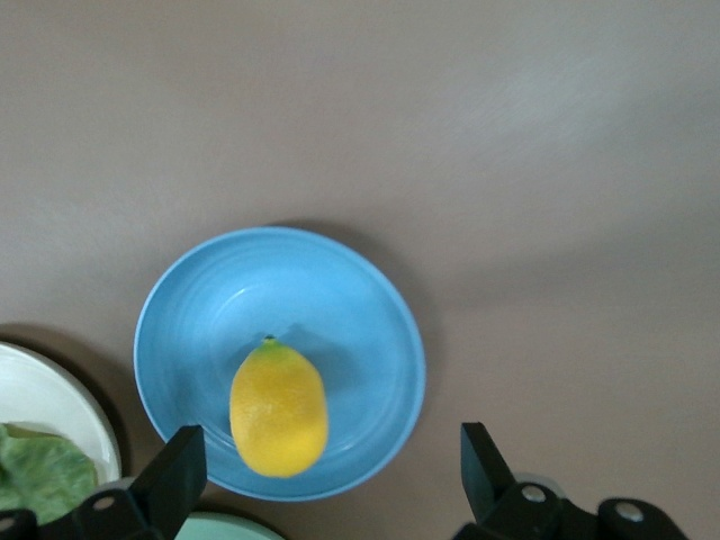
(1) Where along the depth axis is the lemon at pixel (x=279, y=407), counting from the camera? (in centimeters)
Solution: Roughly 25.7 cm.
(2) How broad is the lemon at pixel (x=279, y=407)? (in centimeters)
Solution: Roughly 5.9 cm.
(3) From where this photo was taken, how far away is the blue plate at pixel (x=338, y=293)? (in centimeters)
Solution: Roughly 29.1 cm.
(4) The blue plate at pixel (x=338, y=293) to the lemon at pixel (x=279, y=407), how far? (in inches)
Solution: Roughly 3.2 in.
